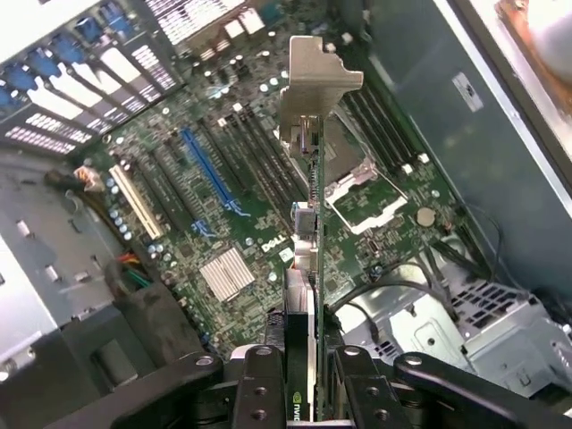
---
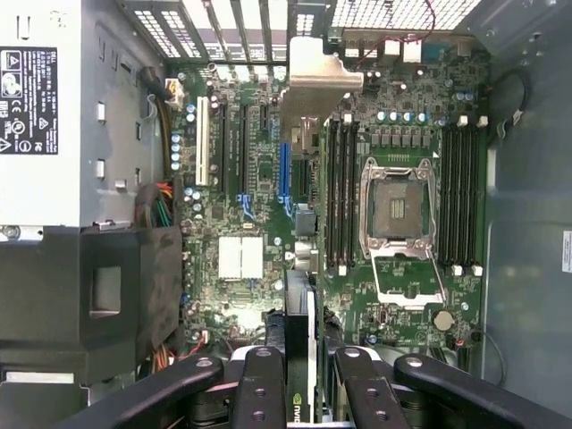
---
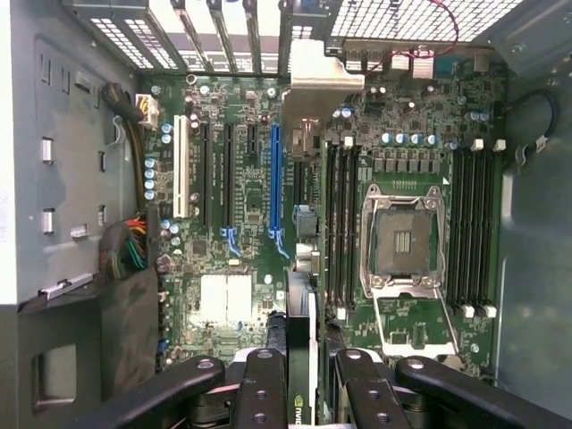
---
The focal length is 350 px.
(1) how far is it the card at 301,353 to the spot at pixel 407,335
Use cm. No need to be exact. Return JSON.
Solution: {"estimate_cm": 23}
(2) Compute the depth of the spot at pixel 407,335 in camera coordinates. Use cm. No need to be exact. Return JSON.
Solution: {"estimate_cm": 33}
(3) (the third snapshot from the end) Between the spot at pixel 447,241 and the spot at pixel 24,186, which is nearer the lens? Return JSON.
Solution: {"estimate": "spot at pixel 24,186"}
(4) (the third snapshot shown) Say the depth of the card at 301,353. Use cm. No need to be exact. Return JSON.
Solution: {"estimate_cm": 13}
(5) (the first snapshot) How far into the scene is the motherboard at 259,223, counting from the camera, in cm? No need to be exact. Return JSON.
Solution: {"estimate_cm": 37}
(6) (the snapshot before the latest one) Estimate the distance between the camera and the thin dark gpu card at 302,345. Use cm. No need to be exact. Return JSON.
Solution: {"estimate_cm": 13}
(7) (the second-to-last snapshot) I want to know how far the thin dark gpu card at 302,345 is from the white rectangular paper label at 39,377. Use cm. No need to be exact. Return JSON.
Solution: {"estimate_cm": 20}
